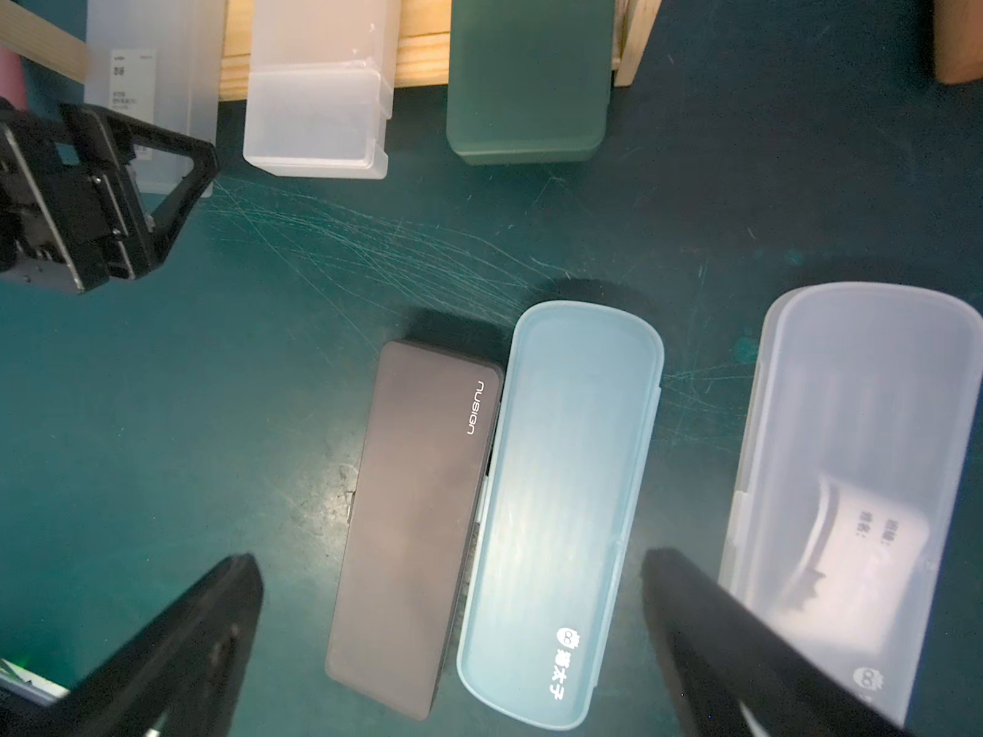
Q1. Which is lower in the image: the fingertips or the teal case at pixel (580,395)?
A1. The fingertips.

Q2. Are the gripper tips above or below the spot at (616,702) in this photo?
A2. Above.

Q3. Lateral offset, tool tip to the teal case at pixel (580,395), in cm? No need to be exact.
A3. Right by 7 centimeters.

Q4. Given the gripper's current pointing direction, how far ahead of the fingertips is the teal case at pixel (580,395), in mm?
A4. 118 millimeters.

